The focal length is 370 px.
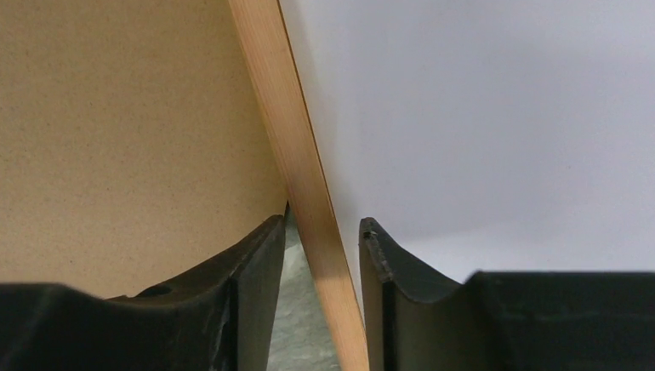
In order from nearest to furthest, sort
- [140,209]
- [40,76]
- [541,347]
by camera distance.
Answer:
[541,347], [40,76], [140,209]

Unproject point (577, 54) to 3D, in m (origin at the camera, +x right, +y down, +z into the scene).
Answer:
(0.106, -0.056, 0.151)

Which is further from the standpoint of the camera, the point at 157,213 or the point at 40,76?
the point at 157,213

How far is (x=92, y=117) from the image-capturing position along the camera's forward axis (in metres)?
0.139

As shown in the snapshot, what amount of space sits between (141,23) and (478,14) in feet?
0.420

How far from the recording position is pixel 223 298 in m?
0.072

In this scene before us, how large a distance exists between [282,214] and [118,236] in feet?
0.225

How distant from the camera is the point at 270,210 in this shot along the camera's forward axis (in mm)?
164

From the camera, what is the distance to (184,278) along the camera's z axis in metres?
0.085

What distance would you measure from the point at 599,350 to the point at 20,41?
0.565ft

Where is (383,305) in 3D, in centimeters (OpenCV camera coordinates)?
(1.0, 2.1, 6.6)

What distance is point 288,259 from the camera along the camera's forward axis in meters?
0.170

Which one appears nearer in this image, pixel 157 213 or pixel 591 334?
pixel 591 334

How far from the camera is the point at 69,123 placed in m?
0.138

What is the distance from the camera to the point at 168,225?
0.158 meters

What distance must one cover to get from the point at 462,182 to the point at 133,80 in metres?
0.145

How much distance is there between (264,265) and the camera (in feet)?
0.341

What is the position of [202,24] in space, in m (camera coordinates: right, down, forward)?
(-0.046, -0.059, 0.134)

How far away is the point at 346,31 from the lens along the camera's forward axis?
144 mm

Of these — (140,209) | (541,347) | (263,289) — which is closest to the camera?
(541,347)

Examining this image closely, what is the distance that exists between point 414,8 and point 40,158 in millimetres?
155

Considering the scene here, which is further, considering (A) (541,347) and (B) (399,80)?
(B) (399,80)

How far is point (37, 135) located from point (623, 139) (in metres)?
0.245
